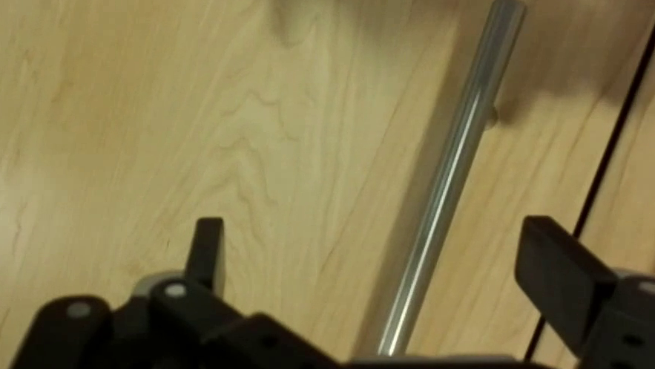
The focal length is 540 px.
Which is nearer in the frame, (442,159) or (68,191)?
(442,159)

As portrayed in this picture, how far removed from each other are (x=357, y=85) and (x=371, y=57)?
13 mm

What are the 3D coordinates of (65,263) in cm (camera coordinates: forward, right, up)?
(32.5, -16.3, -5.0)

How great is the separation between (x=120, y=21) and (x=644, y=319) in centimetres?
29.3

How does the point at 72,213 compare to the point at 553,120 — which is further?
the point at 72,213

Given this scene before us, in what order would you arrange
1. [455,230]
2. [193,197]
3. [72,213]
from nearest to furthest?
1. [455,230]
2. [193,197]
3. [72,213]

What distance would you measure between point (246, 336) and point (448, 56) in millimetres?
170

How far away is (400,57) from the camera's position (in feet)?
0.778

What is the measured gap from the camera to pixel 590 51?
0.683 ft

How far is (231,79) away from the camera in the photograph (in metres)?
0.273

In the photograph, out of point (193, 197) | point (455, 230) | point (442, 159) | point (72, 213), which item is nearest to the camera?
point (442, 159)

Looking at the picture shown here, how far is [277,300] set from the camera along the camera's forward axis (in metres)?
0.262

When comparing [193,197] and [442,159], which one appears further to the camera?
[193,197]

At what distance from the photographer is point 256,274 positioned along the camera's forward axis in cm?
26.7

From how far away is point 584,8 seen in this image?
0.686 ft

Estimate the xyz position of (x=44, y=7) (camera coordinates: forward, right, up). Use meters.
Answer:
(0.334, -0.182, 0.114)

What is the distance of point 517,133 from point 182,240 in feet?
0.566

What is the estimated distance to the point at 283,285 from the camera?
0.261 metres

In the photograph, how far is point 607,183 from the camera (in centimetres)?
20.7

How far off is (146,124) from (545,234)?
0.725 ft

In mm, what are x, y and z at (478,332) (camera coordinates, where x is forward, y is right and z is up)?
(224, 60, -59)

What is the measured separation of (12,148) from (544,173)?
1.058ft

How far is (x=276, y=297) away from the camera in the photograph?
0.862 feet
